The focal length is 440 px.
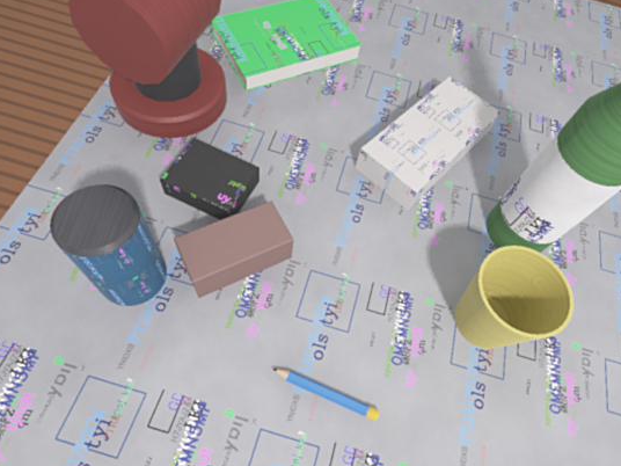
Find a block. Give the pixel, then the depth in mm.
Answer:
(234, 248), 436 mm

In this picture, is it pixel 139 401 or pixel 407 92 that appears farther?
pixel 407 92

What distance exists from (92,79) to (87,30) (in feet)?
4.256

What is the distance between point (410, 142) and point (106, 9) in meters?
0.342

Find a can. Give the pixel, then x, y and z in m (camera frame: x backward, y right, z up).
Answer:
(110, 244), at (-0.345, -0.152, -0.008)

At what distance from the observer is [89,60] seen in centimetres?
161.8

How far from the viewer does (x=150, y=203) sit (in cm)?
50.3

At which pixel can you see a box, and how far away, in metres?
[425, 142], 0.532 metres

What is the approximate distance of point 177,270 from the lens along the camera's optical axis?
46.8 cm

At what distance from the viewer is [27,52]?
160.8 cm

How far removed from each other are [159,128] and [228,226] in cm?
17.0

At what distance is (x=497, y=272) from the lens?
445 millimetres

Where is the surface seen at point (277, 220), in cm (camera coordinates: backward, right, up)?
(-45.5, -3.3, 1.2)

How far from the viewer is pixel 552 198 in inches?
16.53

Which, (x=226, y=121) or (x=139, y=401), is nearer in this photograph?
(x=139, y=401)

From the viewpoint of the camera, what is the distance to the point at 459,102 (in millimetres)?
570

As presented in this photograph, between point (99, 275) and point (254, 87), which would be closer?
point (99, 275)

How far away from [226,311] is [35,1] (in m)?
1.868

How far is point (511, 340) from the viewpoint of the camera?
395 mm

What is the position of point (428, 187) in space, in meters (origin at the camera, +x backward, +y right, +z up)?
(-0.529, 0.142, 0.055)
